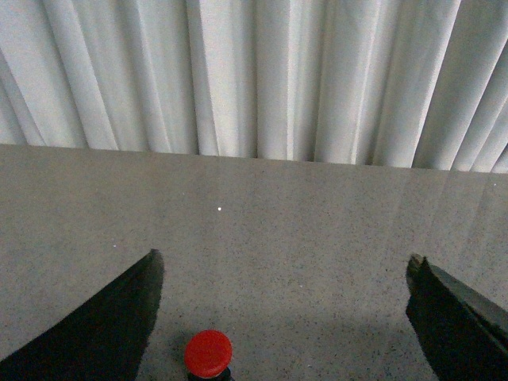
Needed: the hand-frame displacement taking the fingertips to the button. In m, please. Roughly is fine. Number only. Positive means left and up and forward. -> [0.04, -0.16, 0.08]
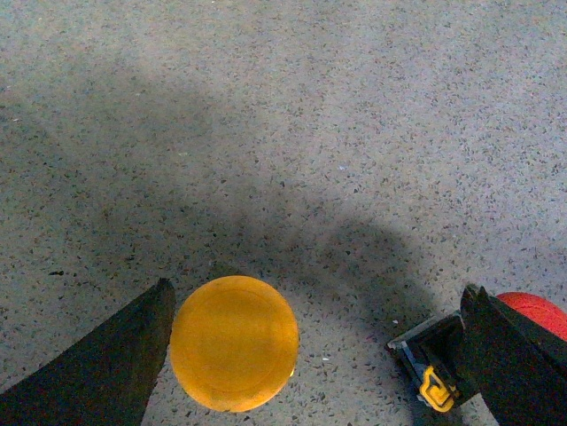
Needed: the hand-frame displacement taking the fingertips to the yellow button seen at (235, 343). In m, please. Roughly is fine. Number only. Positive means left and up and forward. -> [0.02, -0.01, -0.01]
